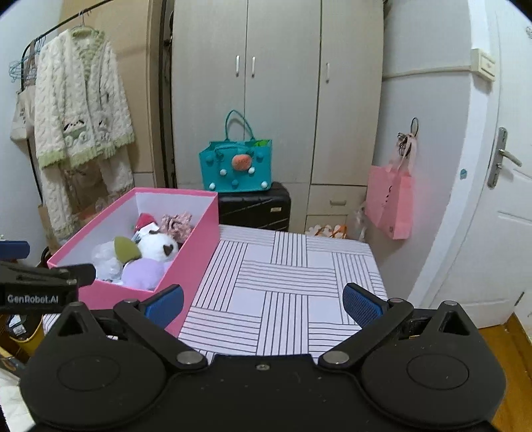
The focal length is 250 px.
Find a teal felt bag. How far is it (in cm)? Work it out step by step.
Location: (231, 165)
Endpoints: (201, 151), (271, 151)
Apparent span = 271 - 201 = 70 px
Physical span ≈ 28.8 cm
Distance from the camera = focal length · physical span / apparent span = 250 · 28.8 / 70 = 102.9 cm
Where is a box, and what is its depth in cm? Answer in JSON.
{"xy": [187, 269], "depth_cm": 34.2}
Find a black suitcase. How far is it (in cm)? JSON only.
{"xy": [266, 210], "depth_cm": 108.8}
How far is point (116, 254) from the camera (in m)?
0.367
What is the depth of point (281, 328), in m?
0.343
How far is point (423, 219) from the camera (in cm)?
78.9
